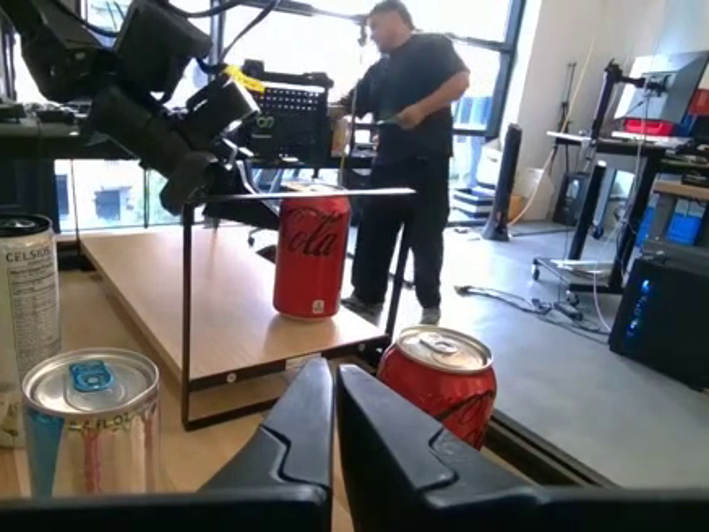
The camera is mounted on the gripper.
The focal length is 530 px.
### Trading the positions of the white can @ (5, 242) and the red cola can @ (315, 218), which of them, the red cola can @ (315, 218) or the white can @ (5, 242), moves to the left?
the red cola can

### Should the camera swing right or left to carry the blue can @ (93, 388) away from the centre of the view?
right

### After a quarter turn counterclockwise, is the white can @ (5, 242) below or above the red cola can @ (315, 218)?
below

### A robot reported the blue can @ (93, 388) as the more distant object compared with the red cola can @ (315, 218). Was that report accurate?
no

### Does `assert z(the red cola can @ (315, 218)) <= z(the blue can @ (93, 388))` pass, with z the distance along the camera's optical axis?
no

